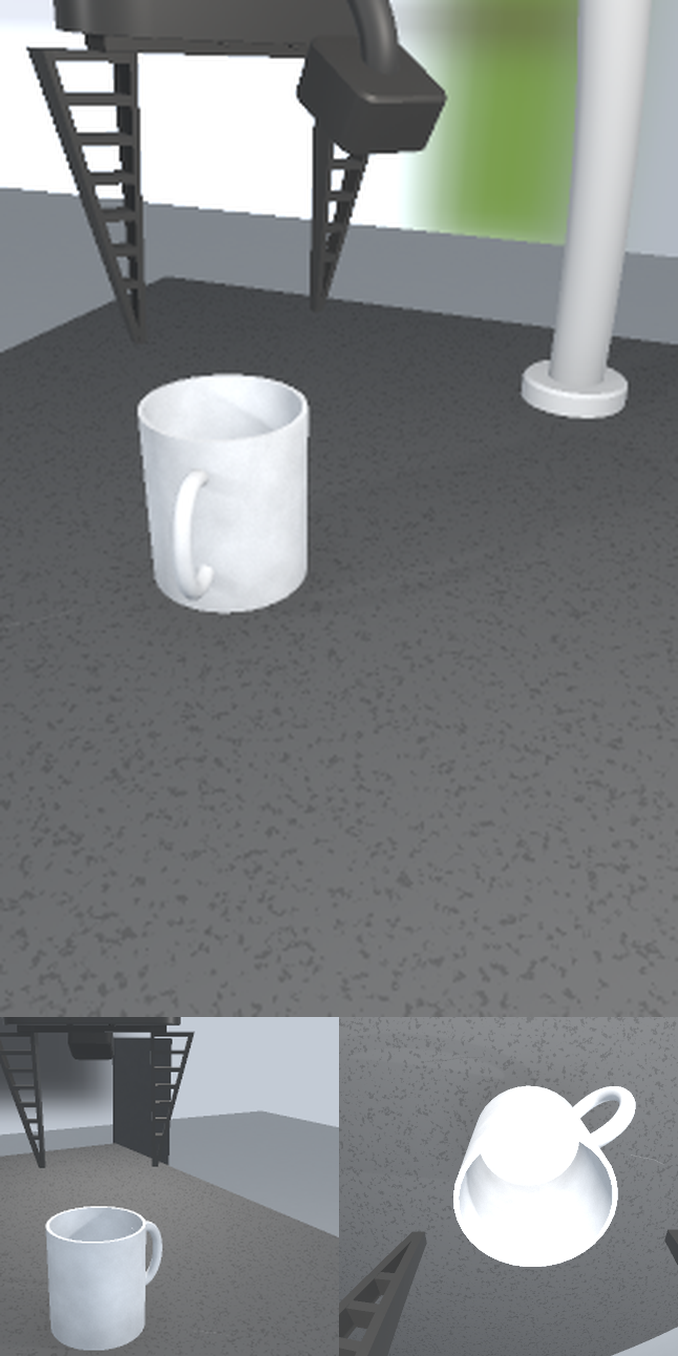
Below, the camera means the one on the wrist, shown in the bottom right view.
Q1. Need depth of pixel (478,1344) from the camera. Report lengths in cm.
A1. I'd estimate 41 centimeters.

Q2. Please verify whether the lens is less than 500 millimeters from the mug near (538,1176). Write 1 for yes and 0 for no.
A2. 1

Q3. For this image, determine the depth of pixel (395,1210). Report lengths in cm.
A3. The depth is 30 centimeters.

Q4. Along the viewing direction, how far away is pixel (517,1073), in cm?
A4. Roughly 24 centimeters.

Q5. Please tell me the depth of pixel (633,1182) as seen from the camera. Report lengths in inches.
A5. Close to 11 inches.

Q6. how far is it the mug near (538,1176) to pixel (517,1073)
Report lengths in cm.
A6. Around 9 centimeters.

